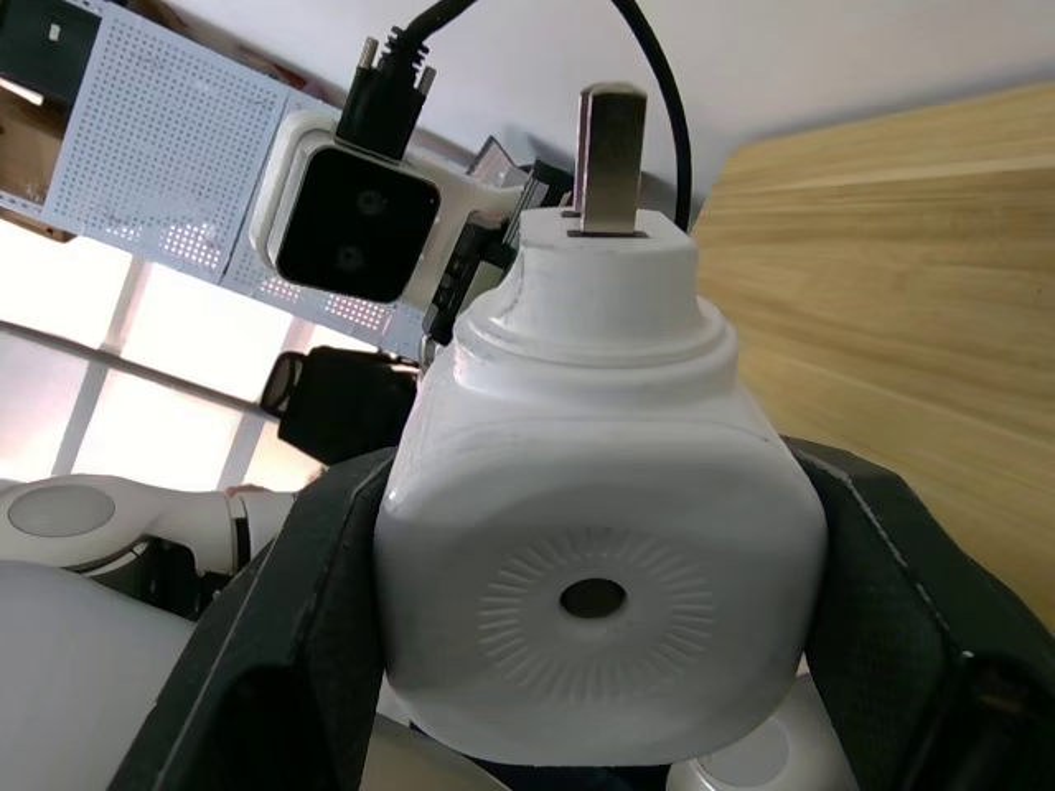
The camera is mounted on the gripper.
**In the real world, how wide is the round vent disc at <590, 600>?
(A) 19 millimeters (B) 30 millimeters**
B

